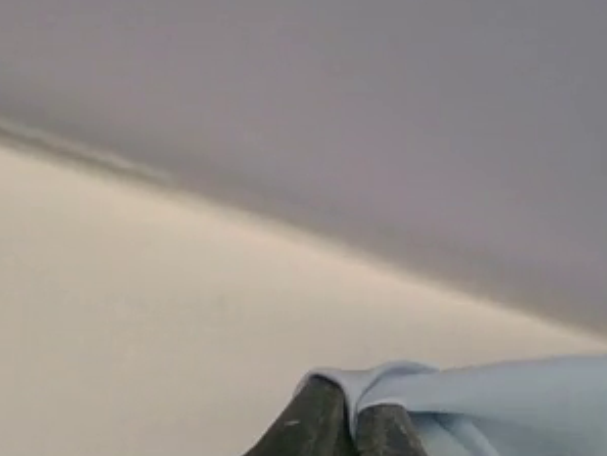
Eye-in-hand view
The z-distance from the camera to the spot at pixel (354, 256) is 535mm.
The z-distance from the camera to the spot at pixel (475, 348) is 525mm.
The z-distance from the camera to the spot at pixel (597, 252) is 482mm.
